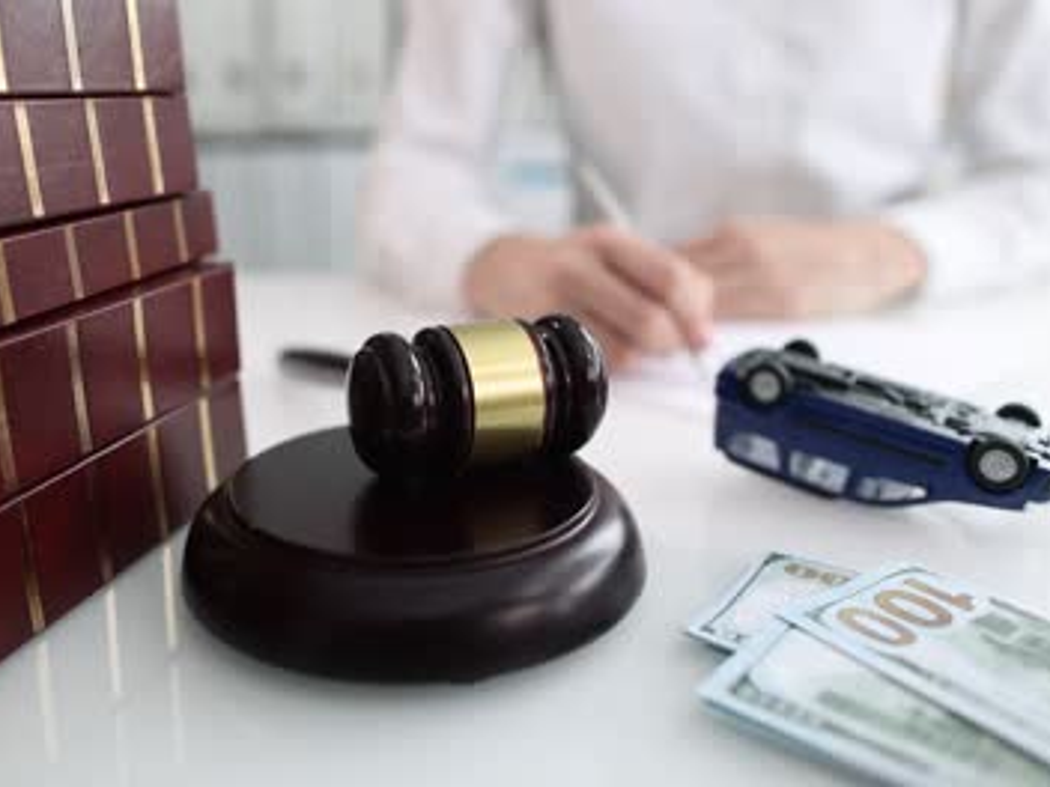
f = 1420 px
What length does the gavel head @ x=475, y=394 have? Round it.
=> 7 cm or so.
What does the round sound block @ x=407, y=567 measure lengthwise? Round it.
=> Around 11 cm long.
